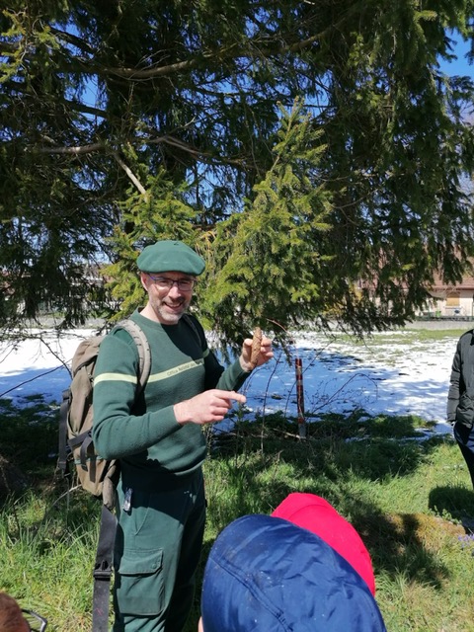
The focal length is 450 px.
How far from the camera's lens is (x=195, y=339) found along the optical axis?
211 cm

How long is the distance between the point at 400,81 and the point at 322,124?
2.24ft

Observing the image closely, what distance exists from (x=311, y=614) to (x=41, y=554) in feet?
9.15

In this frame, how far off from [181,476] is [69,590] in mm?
1387

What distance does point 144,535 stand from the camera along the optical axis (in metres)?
1.79

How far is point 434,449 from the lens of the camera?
216 inches

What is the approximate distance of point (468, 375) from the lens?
3.66 m

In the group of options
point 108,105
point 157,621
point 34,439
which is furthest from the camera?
point 34,439

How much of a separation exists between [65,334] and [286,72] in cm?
364

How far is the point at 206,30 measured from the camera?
360cm

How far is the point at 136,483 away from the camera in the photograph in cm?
182

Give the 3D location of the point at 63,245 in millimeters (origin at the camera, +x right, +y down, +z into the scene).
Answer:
(-1637, -667, 4297)

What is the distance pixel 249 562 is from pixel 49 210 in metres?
3.69

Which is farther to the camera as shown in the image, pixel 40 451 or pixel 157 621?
pixel 40 451

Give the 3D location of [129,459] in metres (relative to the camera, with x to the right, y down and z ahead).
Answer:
(-0.43, 0.57, 1.82)

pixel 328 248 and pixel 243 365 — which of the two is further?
pixel 328 248

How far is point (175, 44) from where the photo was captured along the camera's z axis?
412 centimetres

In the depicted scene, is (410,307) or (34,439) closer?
(410,307)

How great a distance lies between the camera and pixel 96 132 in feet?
13.6

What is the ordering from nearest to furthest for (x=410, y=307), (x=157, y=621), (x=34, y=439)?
(x=157, y=621) → (x=410, y=307) → (x=34, y=439)

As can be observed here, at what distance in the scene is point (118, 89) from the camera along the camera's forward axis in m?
4.10

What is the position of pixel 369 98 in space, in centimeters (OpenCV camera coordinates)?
(105, -171, 358)

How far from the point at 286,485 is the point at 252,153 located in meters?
2.95
